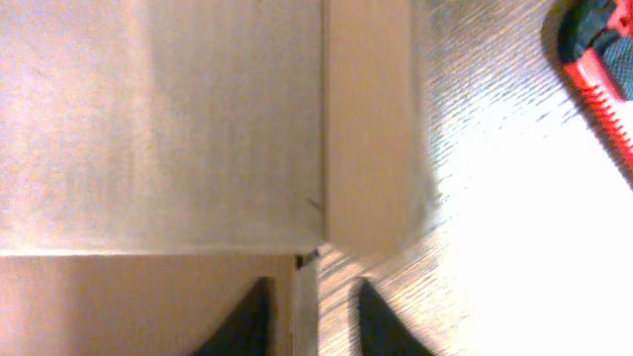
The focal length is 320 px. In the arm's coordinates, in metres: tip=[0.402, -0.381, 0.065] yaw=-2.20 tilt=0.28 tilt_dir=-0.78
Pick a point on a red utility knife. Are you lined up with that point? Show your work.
Red utility knife: at (596, 29)
Going straight down, the gripper lands at: (310, 220)
Offset right in the picture ≈ 0.126 m
Offset up in the picture ≈ 0.092 m
Picture right, in the arm's axes = (cos(yaw), sin(yaw)) = (cos(-2.20), sin(-2.20)) = (-0.589, -0.808)
Picture up, in the arm's axes = (-sin(yaw), cos(yaw)) = (0.808, -0.589)
Move = offset right * picture right + offset up * picture up = 0.126 * (-0.589, -0.808) + 0.092 * (0.808, -0.589) = (0.000, -0.156) m
Target = tip + move = (0.402, -0.381) + (0.000, -0.156) = (0.402, -0.537) m
Length of the move = sqrt(0.000^2 + (-0.156)^2) = 0.156 m
Lined up (within 0.02 m)? 0.156 >= 0.02, so no
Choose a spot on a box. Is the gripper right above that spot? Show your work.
Box: at (212, 120)
Going straight down, the gripper lands at: (310, 220)
Offset right in the picture ≈ -0.046 m
Offset up in the picture ≈ 0.050 m
Picture right, in the arm's axes = (cos(yaw), sin(yaw)) = (cos(-2.20), sin(-2.20)) = (-0.589, -0.808)
Picture up, in the arm's axes = (-sin(yaw), cos(yaw)) = (0.808, -0.589)
Move = offset right * picture right + offset up * picture up = -0.046 * (-0.589, -0.808) + 0.050 * (0.808, -0.589) = (0.067, 0.008) m
Target = tip + move = (0.402, -0.381) + (0.067, 0.008) = (0.469, -0.373) m
Length of the move = sqrt(0.067^2 + 0.008^2) = 0.067 m
Lined up (within 0.02 m)? 0.067 >= 0.02, so no
